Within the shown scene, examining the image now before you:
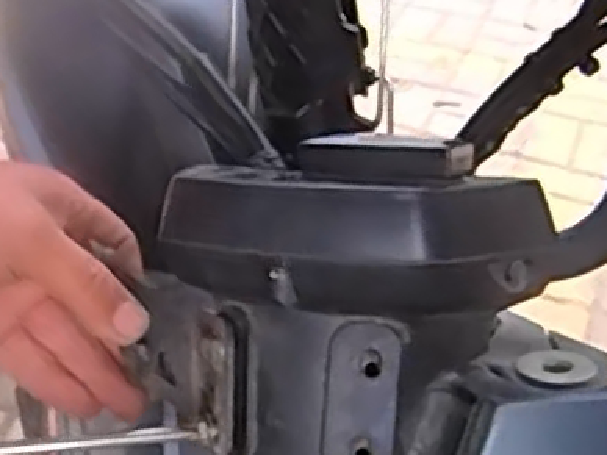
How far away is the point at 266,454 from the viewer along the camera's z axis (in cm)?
35.6

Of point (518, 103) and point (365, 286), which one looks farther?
point (518, 103)

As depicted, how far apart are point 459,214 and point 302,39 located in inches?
6.20

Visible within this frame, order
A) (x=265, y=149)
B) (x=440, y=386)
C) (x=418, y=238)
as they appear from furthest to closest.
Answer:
(x=265, y=149) > (x=440, y=386) > (x=418, y=238)

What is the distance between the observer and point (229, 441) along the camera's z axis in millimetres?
362

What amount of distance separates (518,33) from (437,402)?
2.155 meters

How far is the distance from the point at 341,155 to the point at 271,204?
3.2cm

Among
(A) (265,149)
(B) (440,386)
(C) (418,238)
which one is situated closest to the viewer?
(C) (418,238)

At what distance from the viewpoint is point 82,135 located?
0.465m

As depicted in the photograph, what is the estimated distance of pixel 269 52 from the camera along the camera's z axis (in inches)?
18.37

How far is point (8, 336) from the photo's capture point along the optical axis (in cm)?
37.9

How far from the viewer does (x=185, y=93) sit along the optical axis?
434 millimetres

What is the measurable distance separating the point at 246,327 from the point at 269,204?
51mm

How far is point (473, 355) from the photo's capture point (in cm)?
38.7

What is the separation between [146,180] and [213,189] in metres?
0.116

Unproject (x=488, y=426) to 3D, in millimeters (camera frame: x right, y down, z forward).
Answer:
(63, 69, 344)

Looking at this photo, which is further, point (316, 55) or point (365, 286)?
point (316, 55)

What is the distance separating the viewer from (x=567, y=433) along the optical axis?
0.353m

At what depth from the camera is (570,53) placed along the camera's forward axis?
1.148 ft

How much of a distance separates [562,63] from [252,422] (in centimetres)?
17.4

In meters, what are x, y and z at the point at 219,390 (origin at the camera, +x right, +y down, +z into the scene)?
(-0.032, 0.061, 0.362)

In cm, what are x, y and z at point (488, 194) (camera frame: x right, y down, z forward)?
(6.4, -1.2, 34.4)

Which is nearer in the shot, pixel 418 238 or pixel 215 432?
pixel 418 238
